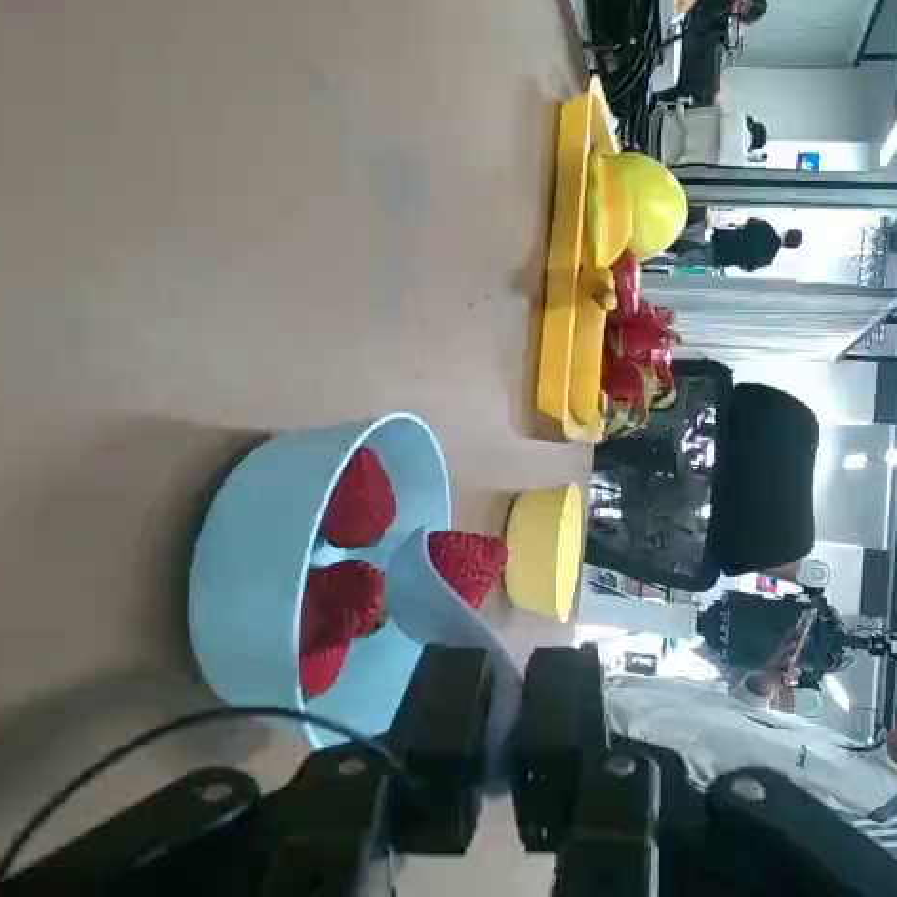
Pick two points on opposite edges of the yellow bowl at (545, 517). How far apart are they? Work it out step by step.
True size ≈ 10.0 cm
Opposite edges: (541, 613), (546, 489)
Apparent size = √((546 - 541)² + (613 - 489)²) = 124 px
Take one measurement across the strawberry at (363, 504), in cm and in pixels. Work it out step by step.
True size ≈ 3.3 cm
Opposite edges: (343, 546), (382, 467)
Apparent size = √((382 - 343)² + (546 - 467)²) = 88 px
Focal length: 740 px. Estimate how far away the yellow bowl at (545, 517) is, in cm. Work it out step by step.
Distance from the camera = focal length × true size / apparent size = 740 × 10.0 / 124 = 59.7 cm
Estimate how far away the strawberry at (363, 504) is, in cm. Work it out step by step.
Distance from the camera = focal length × true size / apparent size = 740 × 3.3 / 88 = 27.8 cm
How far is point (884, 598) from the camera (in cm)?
682.8
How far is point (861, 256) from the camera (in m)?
6.592
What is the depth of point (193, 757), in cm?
23.4
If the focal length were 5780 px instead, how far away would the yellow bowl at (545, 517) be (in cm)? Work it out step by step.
Distance from the camera = focal length × true size / apparent size = 5780 × 10.0 / 124 = 466.1 cm
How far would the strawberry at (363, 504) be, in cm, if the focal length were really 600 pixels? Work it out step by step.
Distance from the camera = focal length × true size / apparent size = 600 × 3.3 / 88 = 22.5 cm
